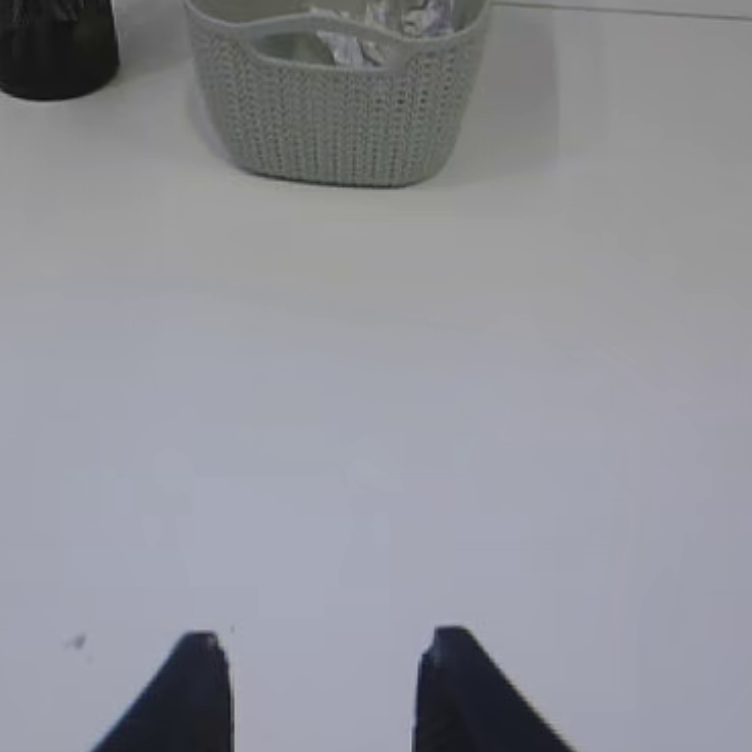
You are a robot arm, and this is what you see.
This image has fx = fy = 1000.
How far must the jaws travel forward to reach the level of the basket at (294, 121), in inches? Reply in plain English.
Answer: The along-axis distance from the fingertips to the basket at (294, 121) works out to 16.9 inches.
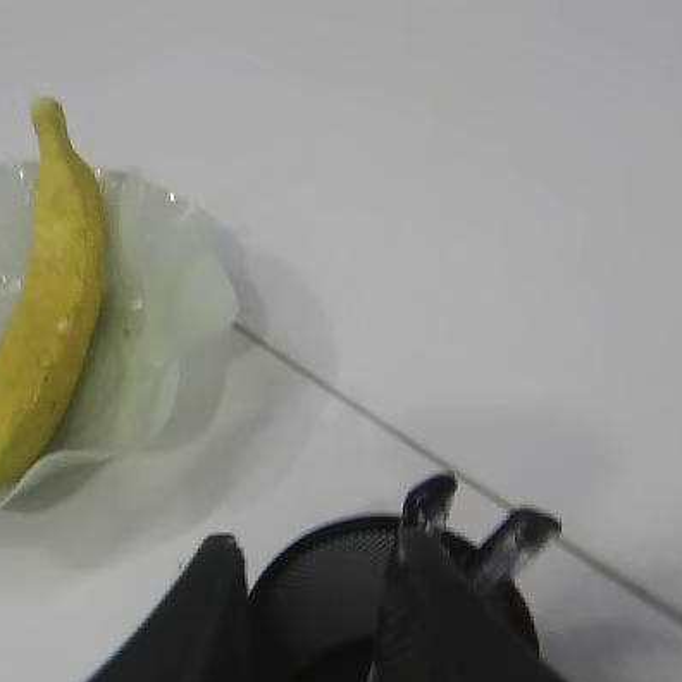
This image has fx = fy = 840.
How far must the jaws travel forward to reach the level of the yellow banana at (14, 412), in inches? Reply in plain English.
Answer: The along-axis distance from the fingertips to the yellow banana at (14, 412) works out to 9.2 inches.
